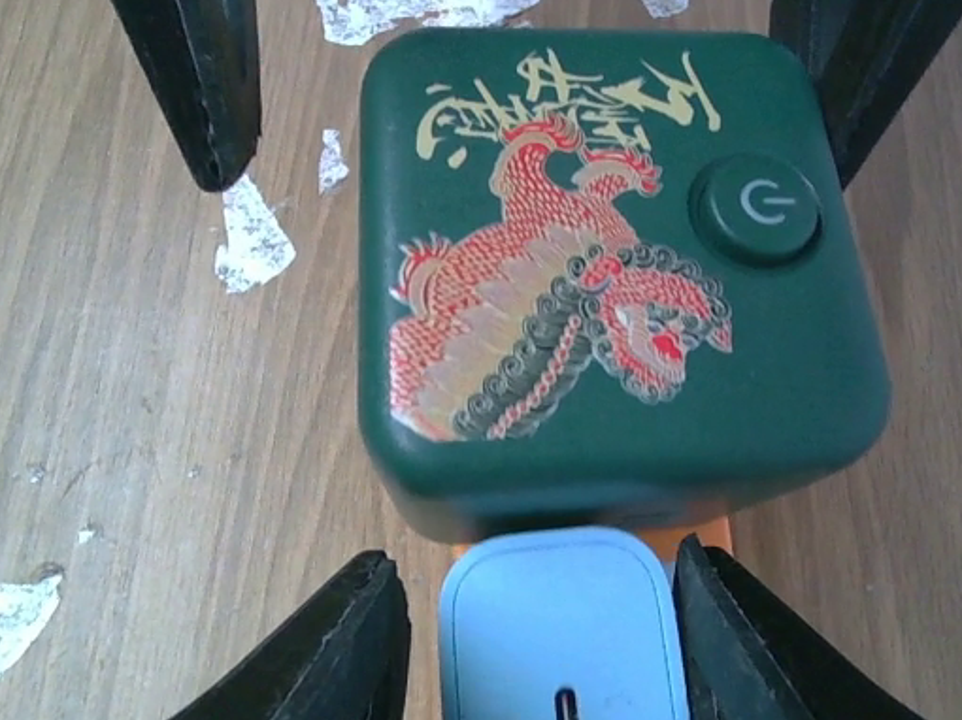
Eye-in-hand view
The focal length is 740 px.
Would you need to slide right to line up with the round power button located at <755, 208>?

yes

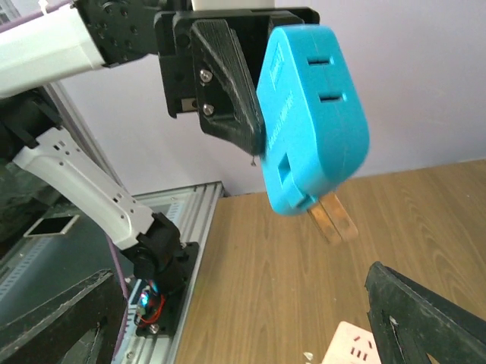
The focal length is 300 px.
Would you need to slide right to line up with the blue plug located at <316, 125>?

yes

